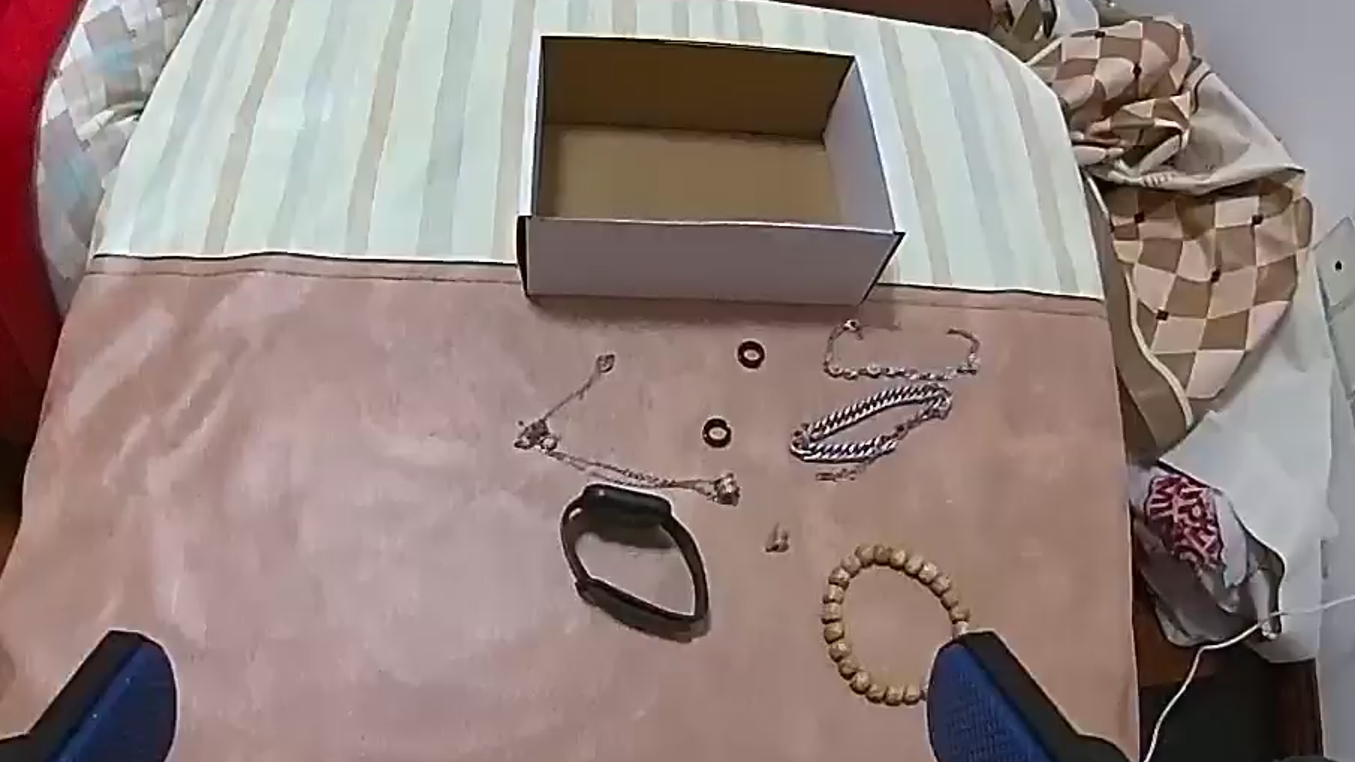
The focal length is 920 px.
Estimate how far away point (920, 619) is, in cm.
39.1
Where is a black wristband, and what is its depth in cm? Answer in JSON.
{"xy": [617, 514], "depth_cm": 41.3}
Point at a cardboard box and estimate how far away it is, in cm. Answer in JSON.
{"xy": [684, 168], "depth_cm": 49.7}
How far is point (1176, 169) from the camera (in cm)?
78.6
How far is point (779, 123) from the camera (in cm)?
50.0
